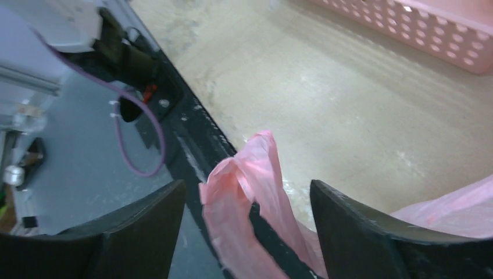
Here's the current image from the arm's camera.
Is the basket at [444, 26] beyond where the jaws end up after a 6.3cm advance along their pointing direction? yes
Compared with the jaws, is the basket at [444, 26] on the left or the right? right
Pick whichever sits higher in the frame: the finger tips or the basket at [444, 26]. the basket at [444, 26]
